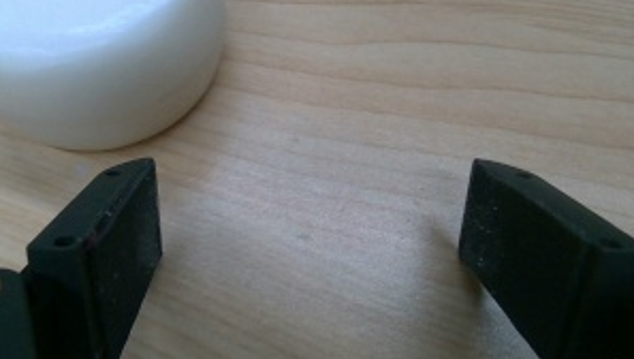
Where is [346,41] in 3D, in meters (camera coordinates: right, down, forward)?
(0.009, -0.041, 0.137)

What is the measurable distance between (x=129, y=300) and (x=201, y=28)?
6.1 centimetres

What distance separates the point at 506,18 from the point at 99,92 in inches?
4.74

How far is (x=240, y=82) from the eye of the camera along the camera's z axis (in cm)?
12.8

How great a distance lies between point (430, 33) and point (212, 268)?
0.094 meters

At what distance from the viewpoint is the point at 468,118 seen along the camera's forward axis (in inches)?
5.05

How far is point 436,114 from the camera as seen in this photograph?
128 mm

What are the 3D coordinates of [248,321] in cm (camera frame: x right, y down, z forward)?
(-1.5, 3.1, 10.0)

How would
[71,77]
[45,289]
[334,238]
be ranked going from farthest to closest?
1. [334,238]
2. [71,77]
3. [45,289]

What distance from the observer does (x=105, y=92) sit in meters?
0.093

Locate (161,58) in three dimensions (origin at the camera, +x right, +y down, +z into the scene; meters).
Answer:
(-0.033, -0.025, 0.095)

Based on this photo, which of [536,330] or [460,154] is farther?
[460,154]

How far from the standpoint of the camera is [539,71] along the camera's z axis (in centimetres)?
13.7

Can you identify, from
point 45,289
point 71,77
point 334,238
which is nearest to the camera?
point 45,289

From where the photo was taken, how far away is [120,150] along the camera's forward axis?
0.115 m

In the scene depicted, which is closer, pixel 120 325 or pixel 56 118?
pixel 120 325

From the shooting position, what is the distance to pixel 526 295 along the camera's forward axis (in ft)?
0.255

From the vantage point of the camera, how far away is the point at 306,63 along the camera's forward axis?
5.23 inches

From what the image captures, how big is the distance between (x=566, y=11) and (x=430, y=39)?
0.149 ft

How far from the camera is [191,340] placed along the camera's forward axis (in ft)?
0.317

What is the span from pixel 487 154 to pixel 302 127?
1.90 inches

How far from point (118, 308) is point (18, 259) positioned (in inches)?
1.94

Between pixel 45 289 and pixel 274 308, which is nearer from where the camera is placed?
pixel 45 289
